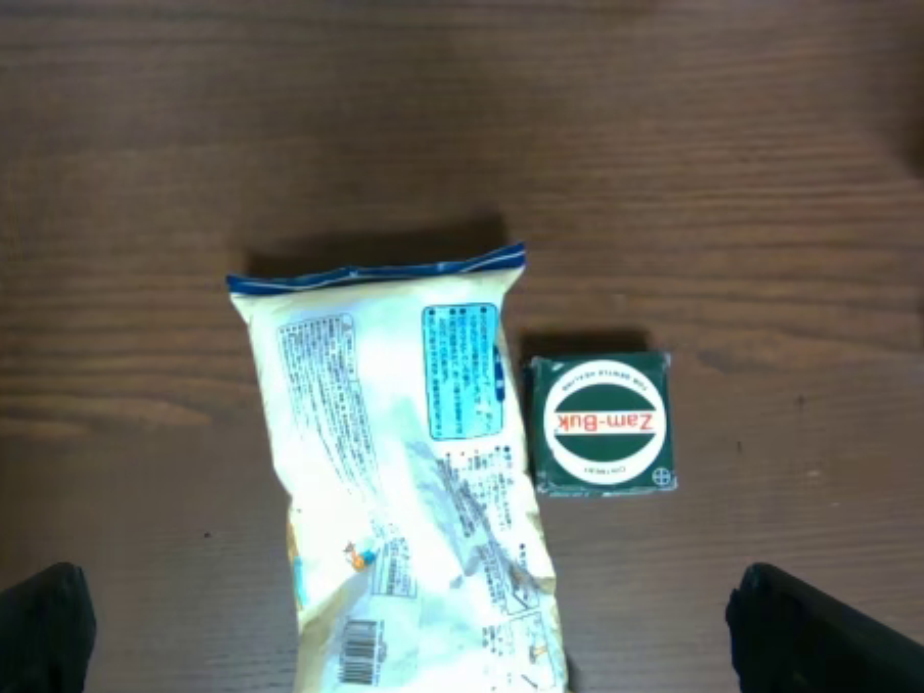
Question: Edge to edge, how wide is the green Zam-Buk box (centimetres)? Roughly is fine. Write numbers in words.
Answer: six centimetres

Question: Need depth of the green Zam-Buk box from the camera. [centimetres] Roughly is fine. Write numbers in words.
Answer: thirty centimetres

